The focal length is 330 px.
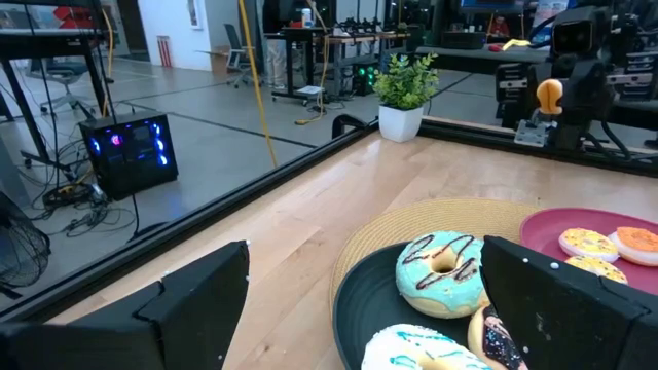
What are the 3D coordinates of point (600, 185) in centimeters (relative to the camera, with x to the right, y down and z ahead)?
(42.2, -0.5, 51.7)

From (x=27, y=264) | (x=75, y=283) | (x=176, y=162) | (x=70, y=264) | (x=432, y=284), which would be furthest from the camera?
(x=176, y=162)

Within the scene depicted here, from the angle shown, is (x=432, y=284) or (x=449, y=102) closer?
(x=432, y=284)

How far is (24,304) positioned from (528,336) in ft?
1.165

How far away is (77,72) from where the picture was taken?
330.5 centimetres

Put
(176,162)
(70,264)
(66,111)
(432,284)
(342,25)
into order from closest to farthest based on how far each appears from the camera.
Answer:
1. (432,284)
2. (70,264)
3. (176,162)
4. (66,111)
5. (342,25)

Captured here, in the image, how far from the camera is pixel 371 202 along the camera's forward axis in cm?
45.6

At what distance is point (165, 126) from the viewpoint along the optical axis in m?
2.460

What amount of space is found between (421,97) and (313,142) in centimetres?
276.1

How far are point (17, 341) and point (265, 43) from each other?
5.404 meters

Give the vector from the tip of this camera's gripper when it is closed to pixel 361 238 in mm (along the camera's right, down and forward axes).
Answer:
(23, 38, 268)

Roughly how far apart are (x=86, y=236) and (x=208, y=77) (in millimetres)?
4634

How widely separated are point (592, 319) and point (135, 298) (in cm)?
9.1

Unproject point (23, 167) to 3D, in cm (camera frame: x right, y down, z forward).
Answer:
(-252.7, -17.6, 270.0)

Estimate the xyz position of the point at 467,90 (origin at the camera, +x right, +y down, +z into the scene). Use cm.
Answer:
(198.0, -142.5, 484.4)

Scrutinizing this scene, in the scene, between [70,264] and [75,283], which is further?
[70,264]

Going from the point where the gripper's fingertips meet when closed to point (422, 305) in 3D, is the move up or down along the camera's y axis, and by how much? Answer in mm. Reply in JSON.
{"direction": "down", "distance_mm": 73}

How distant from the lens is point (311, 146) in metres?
3.256

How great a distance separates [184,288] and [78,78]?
453.8 centimetres

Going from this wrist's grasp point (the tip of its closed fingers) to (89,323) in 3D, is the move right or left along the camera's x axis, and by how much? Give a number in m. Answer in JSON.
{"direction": "left", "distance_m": 0.052}

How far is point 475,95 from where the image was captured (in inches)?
182.97

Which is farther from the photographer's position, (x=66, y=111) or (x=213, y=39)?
(x=213, y=39)

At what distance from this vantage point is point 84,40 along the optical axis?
2189mm

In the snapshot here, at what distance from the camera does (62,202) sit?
2.196m

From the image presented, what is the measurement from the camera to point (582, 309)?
0.220 ft

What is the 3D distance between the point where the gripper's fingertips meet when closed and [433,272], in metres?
0.183

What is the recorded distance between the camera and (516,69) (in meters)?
0.489
